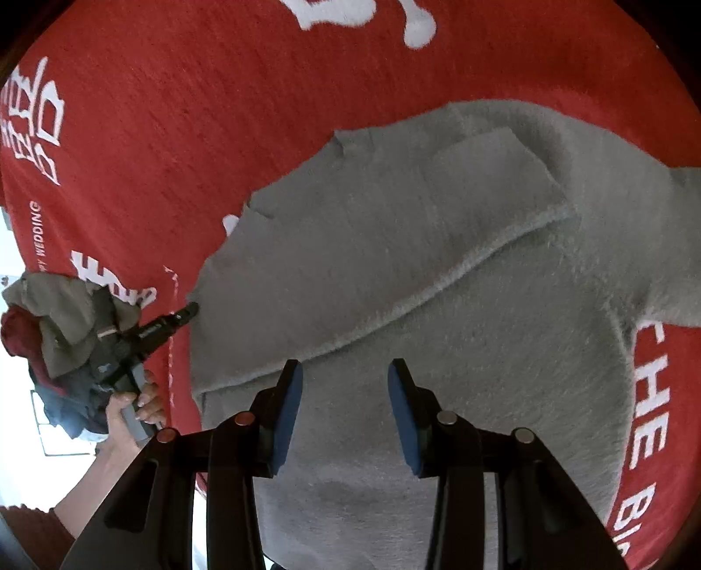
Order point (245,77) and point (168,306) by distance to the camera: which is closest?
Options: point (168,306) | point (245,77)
point (245,77)
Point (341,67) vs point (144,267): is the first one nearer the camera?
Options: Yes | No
Yes
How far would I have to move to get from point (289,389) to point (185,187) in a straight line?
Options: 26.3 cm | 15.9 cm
26.3 cm
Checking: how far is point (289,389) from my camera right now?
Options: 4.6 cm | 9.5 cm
9.5 cm
